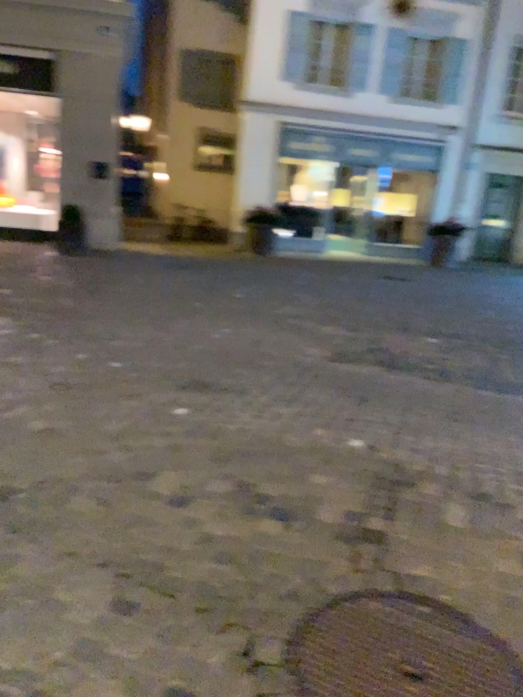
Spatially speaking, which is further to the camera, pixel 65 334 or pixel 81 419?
pixel 65 334

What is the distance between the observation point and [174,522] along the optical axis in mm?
2350

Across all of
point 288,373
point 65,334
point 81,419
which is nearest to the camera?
point 81,419

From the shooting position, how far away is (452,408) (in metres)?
3.98

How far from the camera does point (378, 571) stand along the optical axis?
7.10 feet

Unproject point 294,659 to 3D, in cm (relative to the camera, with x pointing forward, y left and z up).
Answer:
(174, -10, -95)

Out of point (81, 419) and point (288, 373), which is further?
point (288, 373)

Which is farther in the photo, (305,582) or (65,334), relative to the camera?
(65,334)

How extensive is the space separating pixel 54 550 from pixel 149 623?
1.72ft

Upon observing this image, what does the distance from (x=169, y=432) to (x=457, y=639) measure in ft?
5.82

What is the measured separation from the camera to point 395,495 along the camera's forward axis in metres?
2.70

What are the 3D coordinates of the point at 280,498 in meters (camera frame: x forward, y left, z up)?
(2.60, -0.09, -0.70)

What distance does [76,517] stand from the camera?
7.64 feet

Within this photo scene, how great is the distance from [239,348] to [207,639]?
323 centimetres

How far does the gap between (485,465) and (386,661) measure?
1596 mm

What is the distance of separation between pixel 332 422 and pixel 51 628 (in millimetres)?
2083

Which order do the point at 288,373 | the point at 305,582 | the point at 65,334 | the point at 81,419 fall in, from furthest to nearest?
1. the point at 65,334
2. the point at 288,373
3. the point at 81,419
4. the point at 305,582

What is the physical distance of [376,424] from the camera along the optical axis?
139 inches

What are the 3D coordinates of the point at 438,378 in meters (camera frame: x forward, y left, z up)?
(4.66, -1.42, -0.30)

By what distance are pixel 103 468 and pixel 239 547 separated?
84 cm

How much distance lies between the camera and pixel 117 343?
4668mm

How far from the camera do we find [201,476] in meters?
2.73

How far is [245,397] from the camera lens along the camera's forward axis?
3787 millimetres
